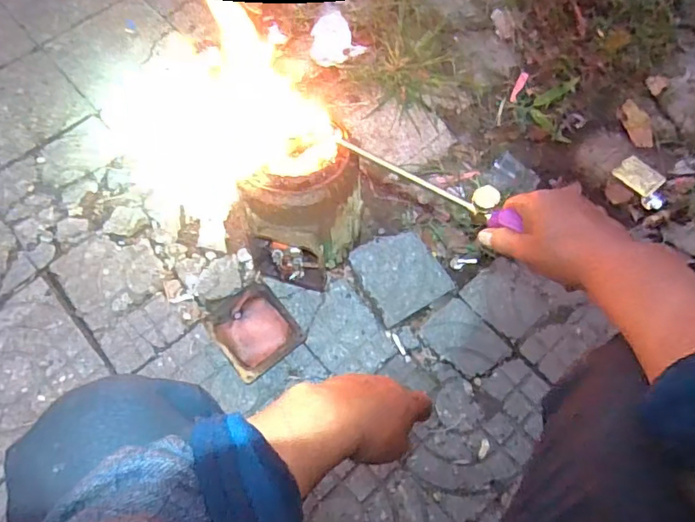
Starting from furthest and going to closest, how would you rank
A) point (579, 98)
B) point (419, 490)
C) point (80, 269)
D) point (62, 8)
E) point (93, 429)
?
1. point (62, 8)
2. point (579, 98)
3. point (80, 269)
4. point (419, 490)
5. point (93, 429)

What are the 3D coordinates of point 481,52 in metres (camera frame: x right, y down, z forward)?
(0.274, -0.427, 1.050)

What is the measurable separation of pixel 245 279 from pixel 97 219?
0.940ft

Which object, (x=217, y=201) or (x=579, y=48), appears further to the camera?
(x=579, y=48)

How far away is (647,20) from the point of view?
104.7 cm

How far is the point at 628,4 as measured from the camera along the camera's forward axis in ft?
3.46

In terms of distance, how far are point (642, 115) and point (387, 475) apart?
0.83m

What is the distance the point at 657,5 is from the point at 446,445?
3.221 ft

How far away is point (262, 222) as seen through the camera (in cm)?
72.3

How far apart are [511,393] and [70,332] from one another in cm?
70.0

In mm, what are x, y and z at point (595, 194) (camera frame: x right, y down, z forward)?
(463, -125, 961)

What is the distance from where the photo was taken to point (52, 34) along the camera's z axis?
44.32 inches

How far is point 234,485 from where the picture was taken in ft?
0.98

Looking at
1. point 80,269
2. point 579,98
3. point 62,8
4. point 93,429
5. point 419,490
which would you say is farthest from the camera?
point 62,8

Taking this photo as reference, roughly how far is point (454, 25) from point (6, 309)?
38.51 inches

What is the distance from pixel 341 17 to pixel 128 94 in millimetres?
469

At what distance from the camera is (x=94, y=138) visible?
994mm

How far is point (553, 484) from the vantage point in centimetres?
40.3

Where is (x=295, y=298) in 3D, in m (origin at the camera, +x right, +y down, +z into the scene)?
(-0.086, 0.062, 0.840)

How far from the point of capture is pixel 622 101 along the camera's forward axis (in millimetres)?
1021

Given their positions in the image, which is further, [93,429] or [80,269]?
[80,269]

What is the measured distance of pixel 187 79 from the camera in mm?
1059

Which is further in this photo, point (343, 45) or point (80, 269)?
point (343, 45)
